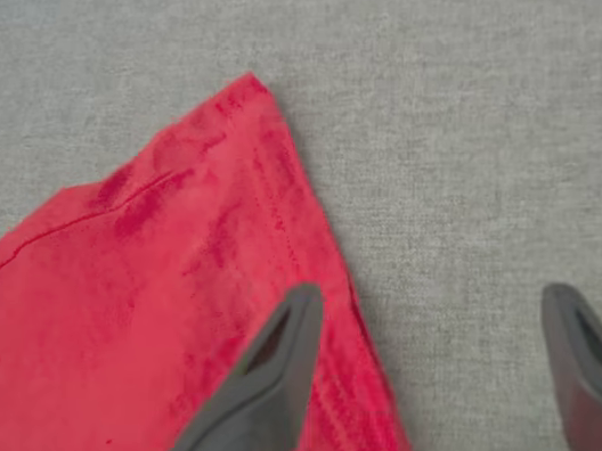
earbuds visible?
no
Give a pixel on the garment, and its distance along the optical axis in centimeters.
x=236, y=126, 19.6 cm
